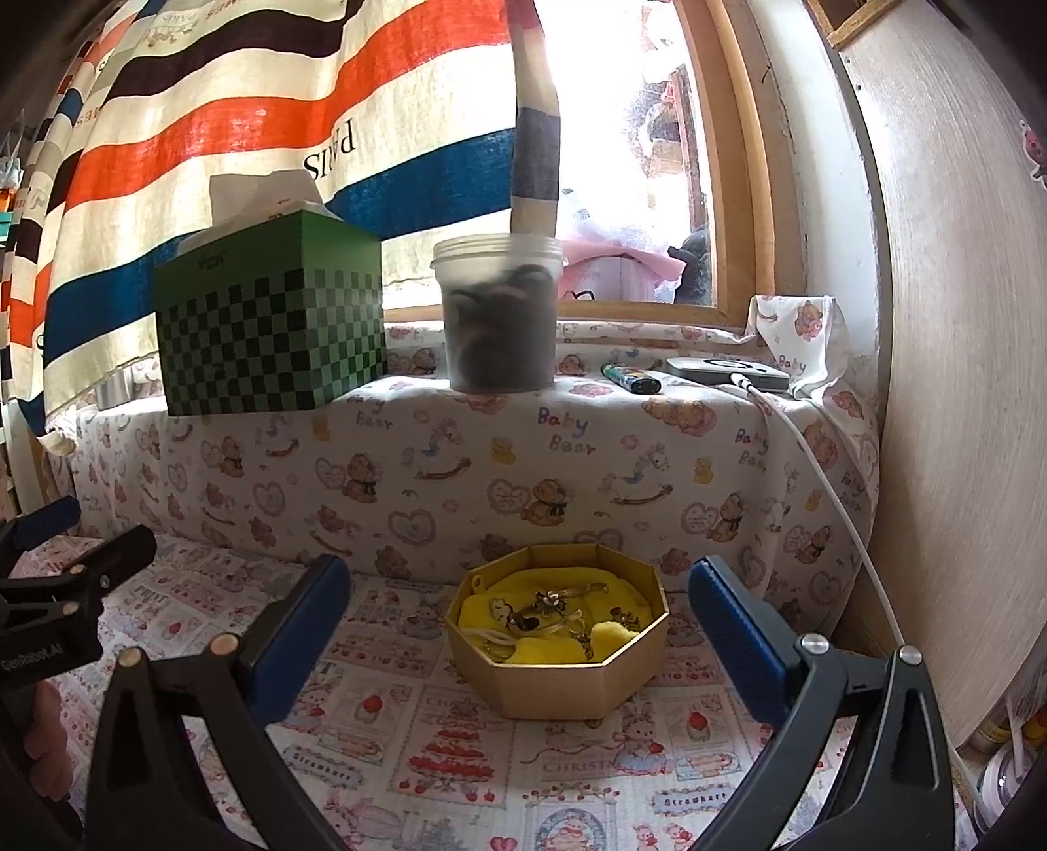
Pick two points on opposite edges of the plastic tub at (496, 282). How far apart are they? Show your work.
True size ≈ 7.5 cm
Opposite edges: (443, 314), (555, 314)
Size in the image = 555 − 443 = 112 px
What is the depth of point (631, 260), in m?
0.397
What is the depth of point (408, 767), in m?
0.134
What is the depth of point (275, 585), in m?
0.262
